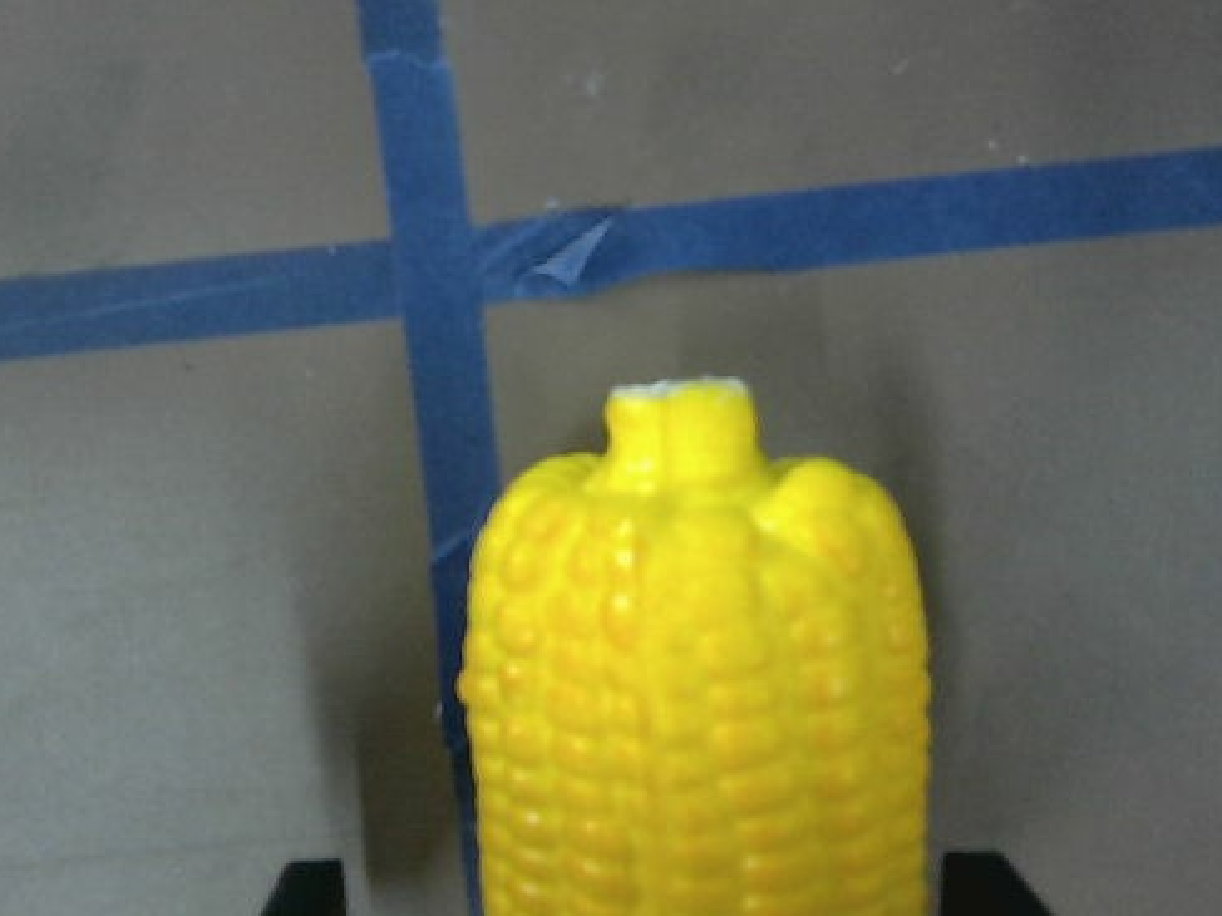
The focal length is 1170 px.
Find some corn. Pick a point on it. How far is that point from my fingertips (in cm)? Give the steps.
Where the fingertips would meet: at (638, 900), depth ≈ 16.0 cm
Corn: at (693, 678), depth ≈ 11.2 cm
Forward = object depth - fingertip depth = 11.2 - 16.0 = -4.8 cm
Right of the fingertips ≈ 0.2 cm
Down from the fingertips ≈ -3.9 cm
Distance = sqrt(forward^2 + right^2 + down^2) = sqrt((-4.8)^2 + 0.2^2 + (-3.9)^2) = 6.2 cm
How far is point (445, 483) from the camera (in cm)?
15.0
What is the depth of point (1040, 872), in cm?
16.3
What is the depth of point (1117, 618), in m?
0.16
